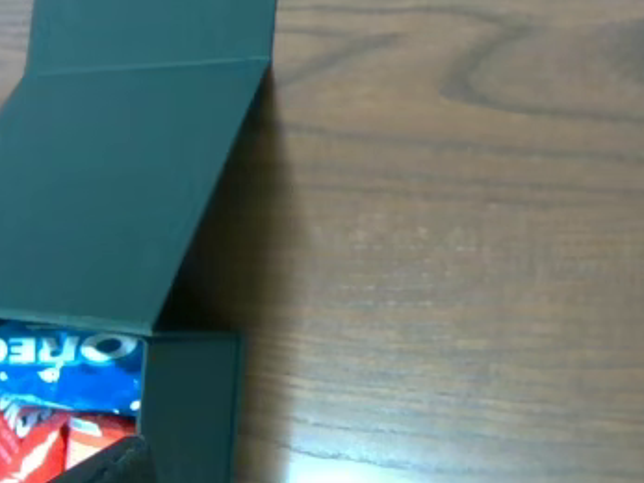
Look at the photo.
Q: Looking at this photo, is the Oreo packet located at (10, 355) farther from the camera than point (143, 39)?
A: No
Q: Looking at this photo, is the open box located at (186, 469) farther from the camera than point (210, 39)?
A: No
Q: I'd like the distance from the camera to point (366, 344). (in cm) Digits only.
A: 33.1
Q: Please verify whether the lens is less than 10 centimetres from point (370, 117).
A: No
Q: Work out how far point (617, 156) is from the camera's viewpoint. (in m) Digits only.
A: 0.285
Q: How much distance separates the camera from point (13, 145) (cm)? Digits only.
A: 42.3
